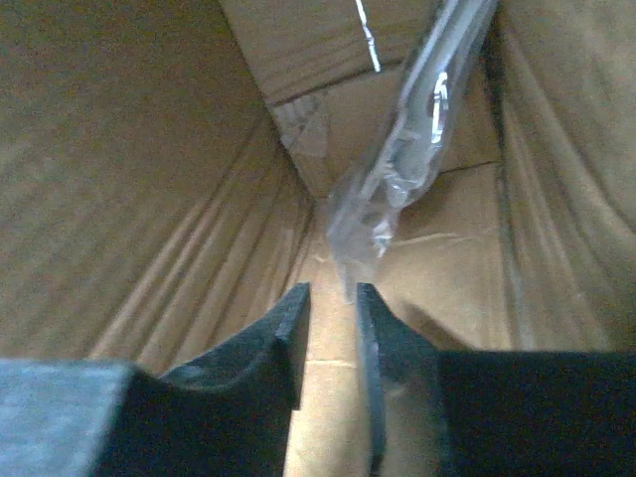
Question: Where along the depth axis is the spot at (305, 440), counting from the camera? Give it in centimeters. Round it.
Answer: Around 19 cm.

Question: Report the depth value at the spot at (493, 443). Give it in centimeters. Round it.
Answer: Around 3 cm.

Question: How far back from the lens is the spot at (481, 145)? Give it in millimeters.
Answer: Roughly 261 mm from the viewpoint.

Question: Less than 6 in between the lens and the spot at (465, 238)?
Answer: nope

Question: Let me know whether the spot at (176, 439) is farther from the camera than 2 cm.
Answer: yep

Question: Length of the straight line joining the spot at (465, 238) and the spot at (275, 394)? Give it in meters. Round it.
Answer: About 0.15 m apart.

